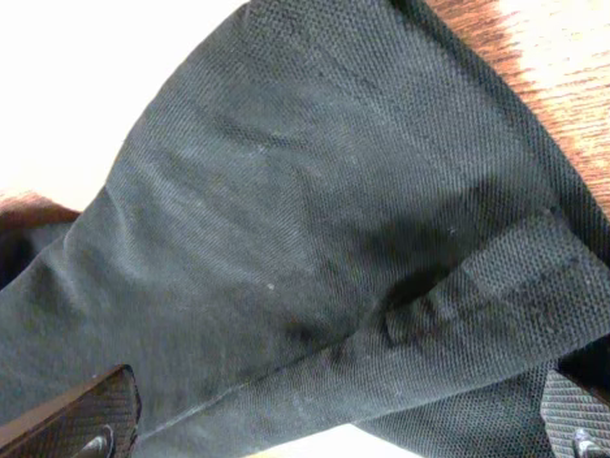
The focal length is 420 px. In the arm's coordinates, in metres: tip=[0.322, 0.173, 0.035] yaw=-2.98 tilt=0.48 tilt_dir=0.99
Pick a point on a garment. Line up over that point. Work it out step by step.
Garment: pixel (341, 259)
Where the gripper would land: (366, 341)
Gap right in the image ≈ -0.014 m
Gap up in the image ≈ 0.002 m
Image right, in the arm's axes = (cos(yaw), sin(yaw)) = (cos(-2.98), sin(-2.98)) = (-0.987, -0.161)
Image up, in the arm's axes = (-sin(yaw), cos(yaw)) = (0.161, -0.987)
Move = gap right × image right + gap up × image up = -0.014 × (-0.987, -0.161) + 0.002 × (0.161, -0.987) = (0.014, 0.000) m
Target = tip + move = (0.322, 0.173) + (0.014, 0.000) = (0.336, 0.173) m
Length of the move = √(0.014² + 0.000²) = 0.014 m
Lined up to begin with (within 0.02 m)? 0.014 < 0.02, so yes
